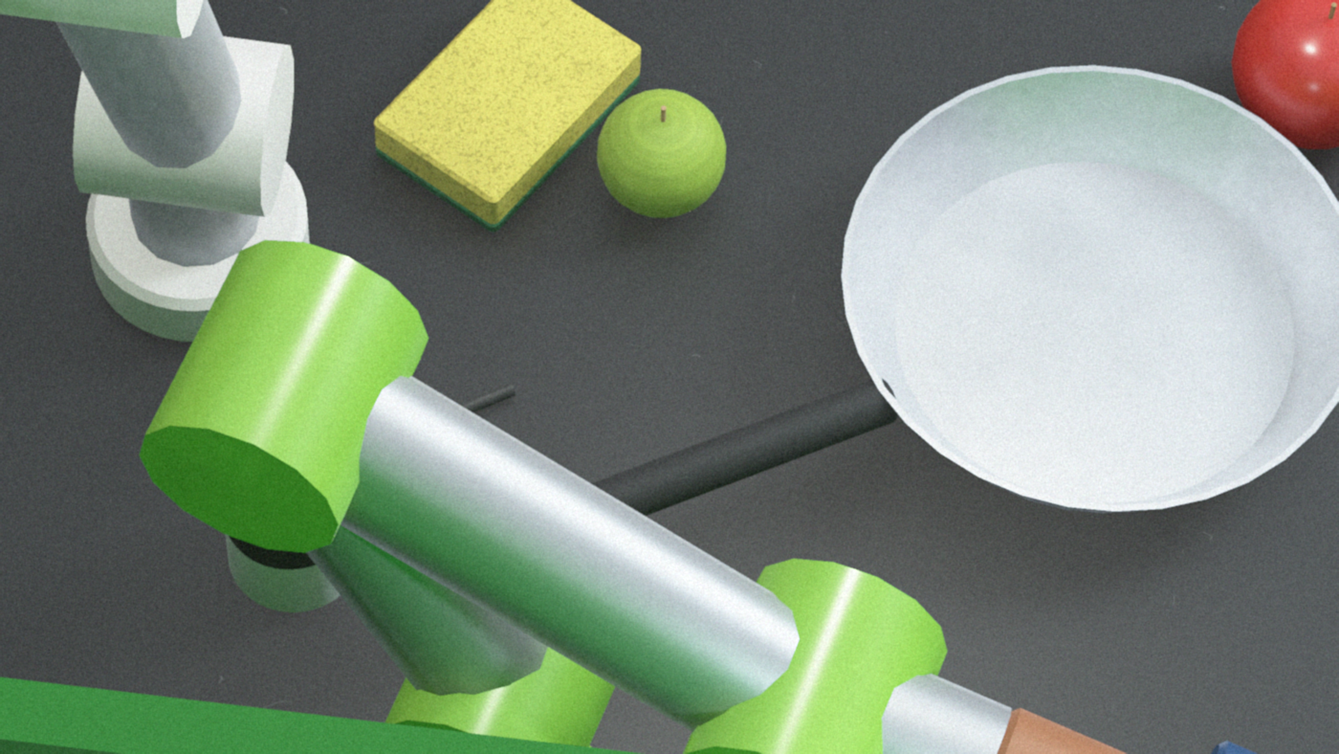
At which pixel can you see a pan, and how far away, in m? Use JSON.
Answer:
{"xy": [1073, 299], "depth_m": 2.101}

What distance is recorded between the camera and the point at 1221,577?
6.668 ft

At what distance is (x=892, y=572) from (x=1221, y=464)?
162 mm

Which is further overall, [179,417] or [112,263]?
[112,263]

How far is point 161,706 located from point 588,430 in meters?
0.744

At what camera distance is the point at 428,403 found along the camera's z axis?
1.672 m

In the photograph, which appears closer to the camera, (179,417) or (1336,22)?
(179,417)

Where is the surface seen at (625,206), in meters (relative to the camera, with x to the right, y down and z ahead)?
(-0.021, -0.080, 2.106)

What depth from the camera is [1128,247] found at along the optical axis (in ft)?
6.946

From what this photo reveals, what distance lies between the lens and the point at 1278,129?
2.119m

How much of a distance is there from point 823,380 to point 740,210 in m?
0.100

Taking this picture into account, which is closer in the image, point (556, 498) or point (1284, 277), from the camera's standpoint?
point (556, 498)

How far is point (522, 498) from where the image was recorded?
167.2cm

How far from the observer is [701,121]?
6.859ft

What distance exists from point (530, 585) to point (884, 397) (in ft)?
1.265

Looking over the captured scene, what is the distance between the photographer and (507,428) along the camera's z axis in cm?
206.3

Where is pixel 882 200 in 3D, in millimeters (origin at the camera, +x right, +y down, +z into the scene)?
(99, -82, 2090)

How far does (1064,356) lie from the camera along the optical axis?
208.5cm
